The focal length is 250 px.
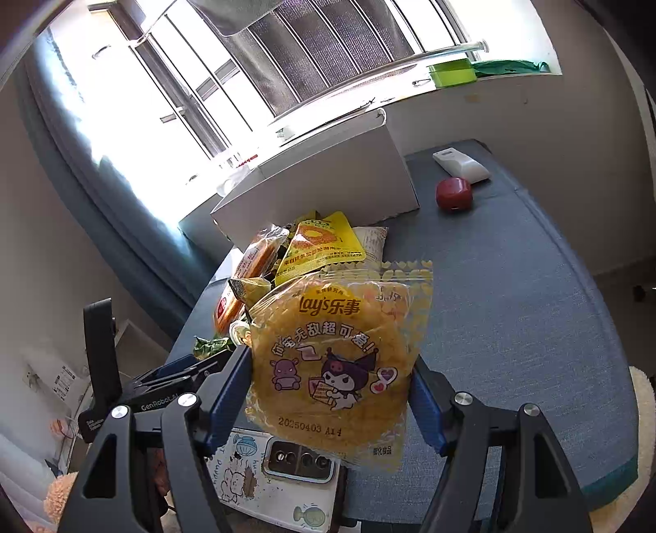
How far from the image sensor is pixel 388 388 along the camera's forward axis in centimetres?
9.4

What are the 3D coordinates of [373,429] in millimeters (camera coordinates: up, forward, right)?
(-62, 94, 22)

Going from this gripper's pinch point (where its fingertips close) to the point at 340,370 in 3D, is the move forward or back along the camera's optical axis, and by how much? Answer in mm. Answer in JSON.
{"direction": "back", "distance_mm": 31}

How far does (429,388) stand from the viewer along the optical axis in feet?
0.264

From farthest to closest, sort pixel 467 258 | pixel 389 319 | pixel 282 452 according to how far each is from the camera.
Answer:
pixel 467 258 → pixel 282 452 → pixel 389 319

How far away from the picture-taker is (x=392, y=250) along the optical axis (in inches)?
10.72

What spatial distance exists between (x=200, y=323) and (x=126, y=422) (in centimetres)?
35.9

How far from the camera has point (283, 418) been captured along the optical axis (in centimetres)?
10.3

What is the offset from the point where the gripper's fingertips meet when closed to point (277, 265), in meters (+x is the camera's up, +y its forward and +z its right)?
(0.055, 0.122, -0.047)

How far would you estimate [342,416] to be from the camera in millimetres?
96

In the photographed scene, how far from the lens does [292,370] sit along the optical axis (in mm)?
103

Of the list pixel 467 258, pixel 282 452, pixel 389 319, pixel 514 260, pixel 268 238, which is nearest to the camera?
pixel 389 319

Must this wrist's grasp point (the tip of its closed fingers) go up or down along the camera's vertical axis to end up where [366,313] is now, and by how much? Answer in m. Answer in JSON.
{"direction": "up", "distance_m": 0.024}

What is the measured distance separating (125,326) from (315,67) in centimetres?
122.4

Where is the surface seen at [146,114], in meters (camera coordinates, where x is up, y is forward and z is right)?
(0.682, 0.654, -0.715)

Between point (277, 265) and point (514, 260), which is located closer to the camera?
point (514, 260)

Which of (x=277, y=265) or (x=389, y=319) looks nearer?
(x=389, y=319)

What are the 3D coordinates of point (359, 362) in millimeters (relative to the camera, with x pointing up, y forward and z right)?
(-31, 97, 15)

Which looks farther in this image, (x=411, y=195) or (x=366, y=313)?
(x=411, y=195)

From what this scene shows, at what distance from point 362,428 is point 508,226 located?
23.8 cm

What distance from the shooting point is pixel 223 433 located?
7.1 cm

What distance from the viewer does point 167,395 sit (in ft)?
0.494

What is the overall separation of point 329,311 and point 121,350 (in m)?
1.026

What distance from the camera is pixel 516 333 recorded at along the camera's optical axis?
0.456ft

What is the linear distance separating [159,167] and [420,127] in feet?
2.818

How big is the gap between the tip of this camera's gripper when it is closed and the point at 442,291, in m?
0.128
